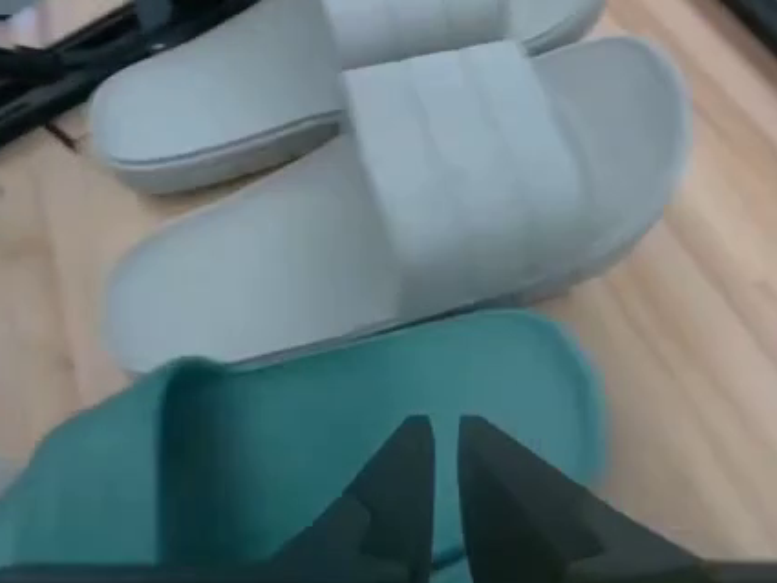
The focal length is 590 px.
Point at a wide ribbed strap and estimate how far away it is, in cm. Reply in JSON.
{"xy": [470, 163], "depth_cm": 20.3}
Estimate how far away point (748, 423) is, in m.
0.337
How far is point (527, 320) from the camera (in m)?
0.210
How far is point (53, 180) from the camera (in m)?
0.547
